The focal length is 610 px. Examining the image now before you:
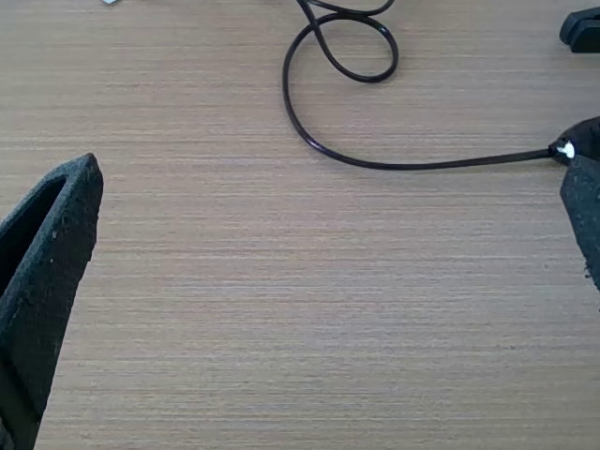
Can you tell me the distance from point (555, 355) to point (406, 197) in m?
0.108

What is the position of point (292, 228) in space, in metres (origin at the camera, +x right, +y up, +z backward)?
(-0.004, -0.001, -0.323)

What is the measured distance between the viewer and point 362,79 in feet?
1.220

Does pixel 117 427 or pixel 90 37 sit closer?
pixel 117 427

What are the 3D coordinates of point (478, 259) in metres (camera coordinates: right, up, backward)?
(0.092, -0.017, -0.318)

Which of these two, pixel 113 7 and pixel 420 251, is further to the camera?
pixel 113 7

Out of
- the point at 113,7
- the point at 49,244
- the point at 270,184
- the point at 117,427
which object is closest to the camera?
the point at 49,244

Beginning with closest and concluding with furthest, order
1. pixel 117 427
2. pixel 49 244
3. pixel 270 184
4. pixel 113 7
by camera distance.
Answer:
1. pixel 49 244
2. pixel 117 427
3. pixel 270 184
4. pixel 113 7

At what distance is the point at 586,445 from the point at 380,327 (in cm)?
10.2

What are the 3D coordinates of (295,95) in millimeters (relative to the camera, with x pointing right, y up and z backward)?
(-3, 80, -369)

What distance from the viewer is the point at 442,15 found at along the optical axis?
0.406 metres

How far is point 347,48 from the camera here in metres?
0.388

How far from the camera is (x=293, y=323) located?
29.7cm

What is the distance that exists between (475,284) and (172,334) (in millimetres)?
153

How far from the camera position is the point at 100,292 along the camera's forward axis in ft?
0.994

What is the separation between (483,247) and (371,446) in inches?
4.64

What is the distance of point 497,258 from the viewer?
0.318m

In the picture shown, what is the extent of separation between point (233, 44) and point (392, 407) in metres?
0.244

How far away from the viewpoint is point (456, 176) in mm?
342

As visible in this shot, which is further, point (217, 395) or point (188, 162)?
point (188, 162)

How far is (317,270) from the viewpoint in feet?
1.022

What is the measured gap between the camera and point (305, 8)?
397 millimetres

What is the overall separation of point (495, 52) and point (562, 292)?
16.6 cm
